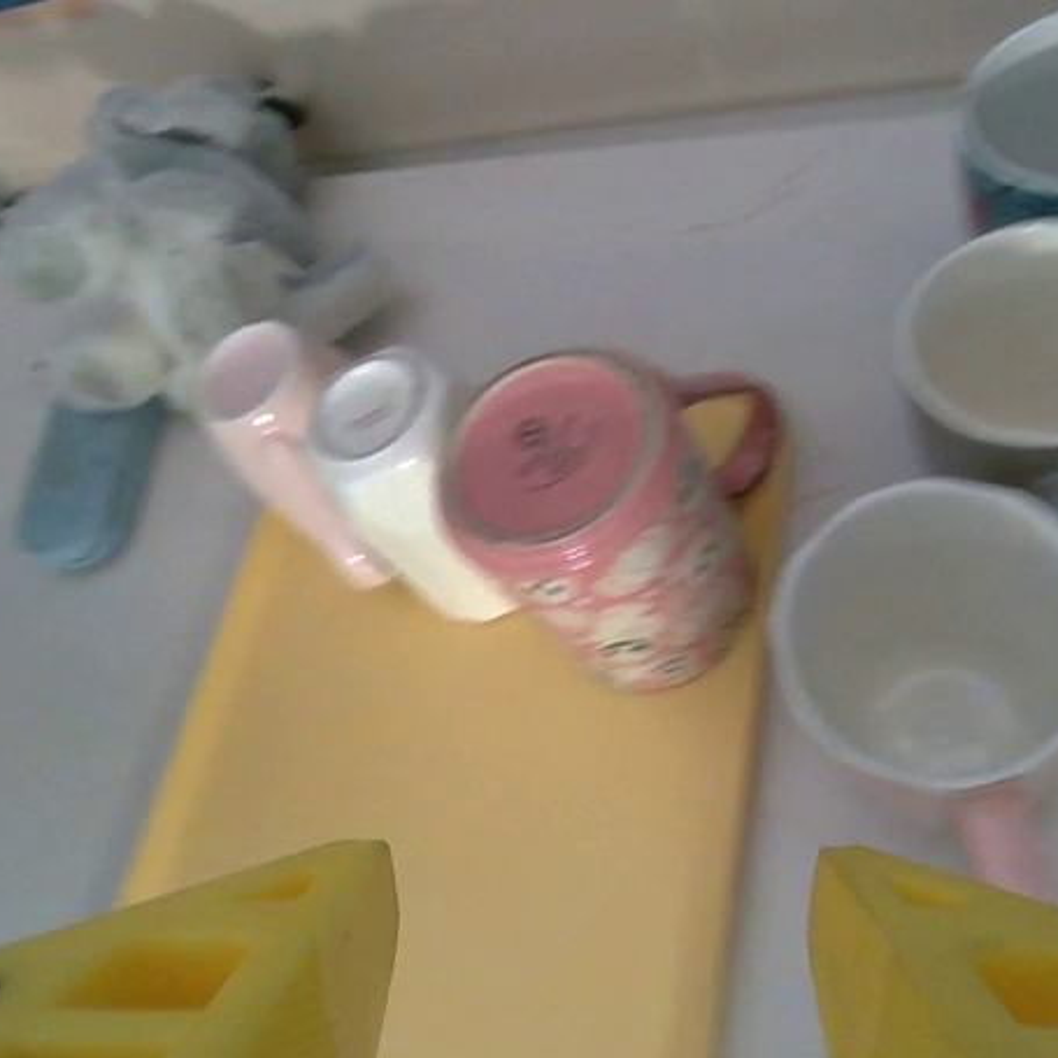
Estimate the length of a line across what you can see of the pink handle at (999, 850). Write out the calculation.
Real size ≈ 1.6 cm
Edges: (973, 859), (1037, 838)
Size in pixels = sqrt((1037 - 973)^2 + (859 - 838)^2) = 67 px
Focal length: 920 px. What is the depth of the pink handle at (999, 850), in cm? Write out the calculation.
Distance = focal length * real size / size in pixels = 920 * 1.6 / 67 = 22.0 cm
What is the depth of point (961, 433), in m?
0.267
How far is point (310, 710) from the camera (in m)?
0.424
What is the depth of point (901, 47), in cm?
46.7
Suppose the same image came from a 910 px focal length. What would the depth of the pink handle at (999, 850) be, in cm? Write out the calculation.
Distance = focal length * real size / size in pixels = 910 * 1.6 / 67 = 21.7 cm
